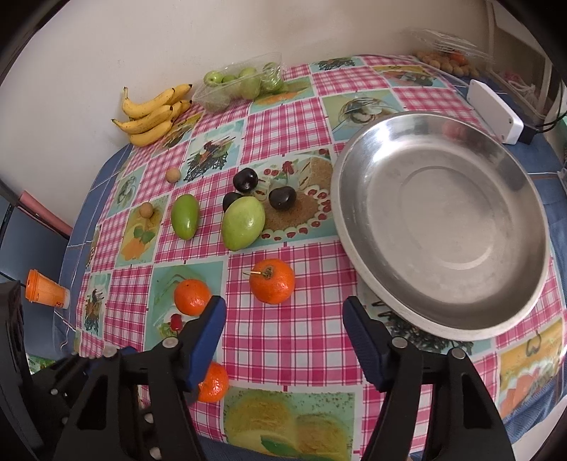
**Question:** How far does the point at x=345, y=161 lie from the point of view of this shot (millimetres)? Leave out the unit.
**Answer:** 184

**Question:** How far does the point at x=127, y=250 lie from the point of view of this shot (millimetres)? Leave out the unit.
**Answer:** 295

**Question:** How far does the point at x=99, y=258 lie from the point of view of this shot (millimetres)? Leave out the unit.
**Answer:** 328

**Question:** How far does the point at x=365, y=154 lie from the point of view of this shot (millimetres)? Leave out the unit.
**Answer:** 196

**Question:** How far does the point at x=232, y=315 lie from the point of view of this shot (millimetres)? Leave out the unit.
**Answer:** 193

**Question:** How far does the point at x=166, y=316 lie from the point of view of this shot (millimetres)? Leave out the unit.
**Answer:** 216

